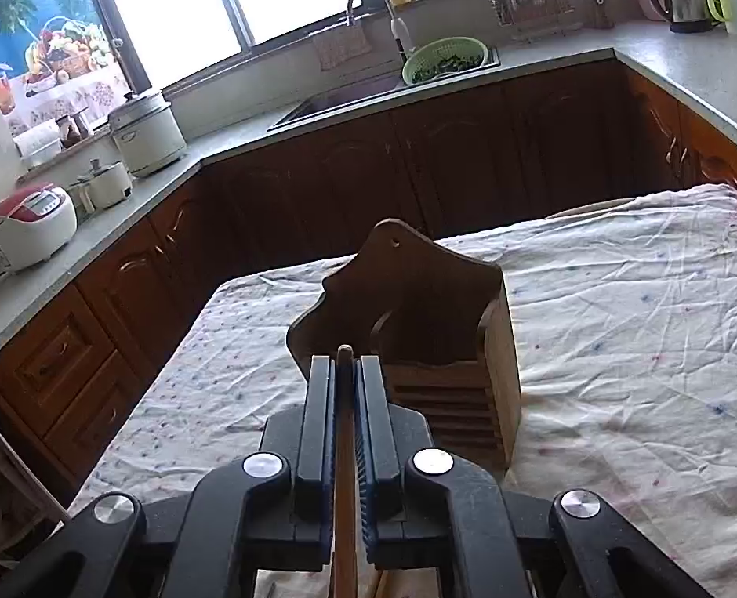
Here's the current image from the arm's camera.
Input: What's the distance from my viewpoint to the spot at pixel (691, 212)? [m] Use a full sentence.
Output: From the viewpoint of this photo, the spot at pixel (691, 212) is 0.488 meters away.
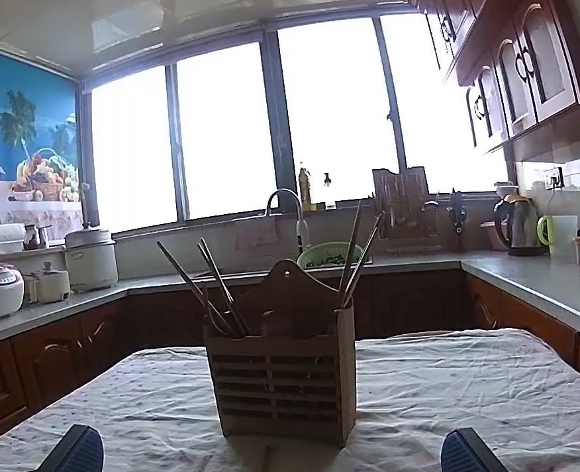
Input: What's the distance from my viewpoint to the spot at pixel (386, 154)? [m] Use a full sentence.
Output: From the viewpoint of this photo, the spot at pixel (386, 154) is 2.229 meters away.
